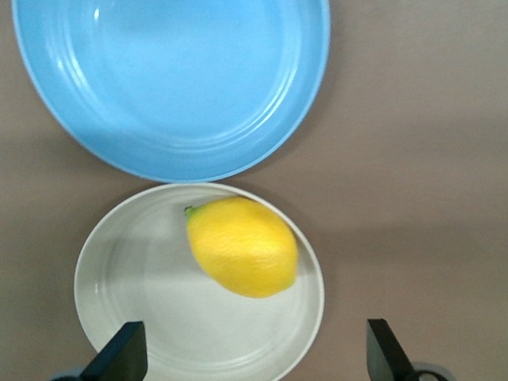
Q1. In the image seen by the wrist camera, must the arm shift upward or downward to aim at the lemon at 243,247?
(1) down
(2) up
A1. (2) up

Q2. To aim at the plate at 197,337, where should the TCP go, across and up or down?
(1) right by 0.063 meters and down by 0.092 meters
(2) left by 0.063 meters and down by 0.092 meters
(3) right by 0.063 meters and up by 0.092 meters
(4) left by 0.063 meters and up by 0.092 meters
A2. (2) left by 0.063 meters and down by 0.092 meters

Q3. Checking: how far is the lemon at 243,247 from my camera right now?
(1) 0.252 meters
(2) 1.088 meters
(3) 0.524 meters
(4) 2.259 meters
A3. (1) 0.252 meters

Q4. How far forward must the end effector still travel before its fingertips draw even with the plate at 197,337?
(1) 0.161 meters
(2) 0.113 meters
A4. (1) 0.161 meters

Q5. Is the tool tip left of the lemon at 243,247?
(1) Yes
(2) No
A5. (2) No

